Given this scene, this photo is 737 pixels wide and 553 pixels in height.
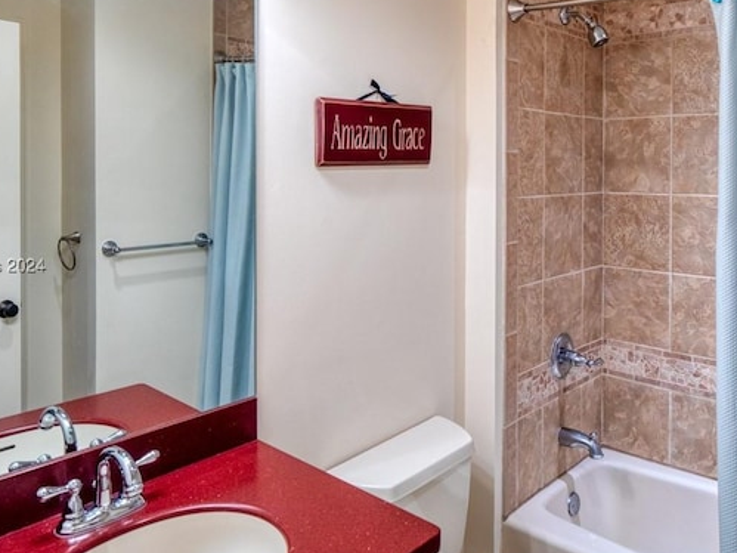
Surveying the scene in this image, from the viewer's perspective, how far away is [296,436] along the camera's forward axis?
1555 millimetres

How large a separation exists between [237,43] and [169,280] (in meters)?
0.54

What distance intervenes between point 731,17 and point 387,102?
35.9 inches

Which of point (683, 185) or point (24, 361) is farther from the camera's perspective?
point (683, 185)

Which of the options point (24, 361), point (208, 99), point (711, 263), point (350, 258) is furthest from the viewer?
point (711, 263)

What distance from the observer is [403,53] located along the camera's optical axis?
1724mm

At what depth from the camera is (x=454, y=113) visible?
189 centimetres

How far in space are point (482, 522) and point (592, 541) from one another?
34cm

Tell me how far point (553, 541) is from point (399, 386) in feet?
2.31

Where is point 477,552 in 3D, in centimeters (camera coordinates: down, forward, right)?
(89, 202, 35)

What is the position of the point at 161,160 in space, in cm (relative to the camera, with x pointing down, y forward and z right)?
(-24, 131, -42)

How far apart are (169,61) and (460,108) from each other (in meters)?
0.91

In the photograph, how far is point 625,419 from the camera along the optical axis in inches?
96.9

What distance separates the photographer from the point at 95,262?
124 cm

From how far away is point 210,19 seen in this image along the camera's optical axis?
1364 millimetres

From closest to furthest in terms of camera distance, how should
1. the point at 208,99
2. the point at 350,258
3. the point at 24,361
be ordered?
the point at 24,361 < the point at 208,99 < the point at 350,258

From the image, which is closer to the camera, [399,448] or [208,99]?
[208,99]

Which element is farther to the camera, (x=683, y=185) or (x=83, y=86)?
(x=683, y=185)

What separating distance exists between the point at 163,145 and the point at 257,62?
28 cm

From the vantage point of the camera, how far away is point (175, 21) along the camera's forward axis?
1.32 metres

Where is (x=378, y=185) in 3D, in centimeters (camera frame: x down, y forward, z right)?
(-24, 168, 3)

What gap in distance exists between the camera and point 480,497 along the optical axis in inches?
78.4

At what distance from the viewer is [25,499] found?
1.12 meters
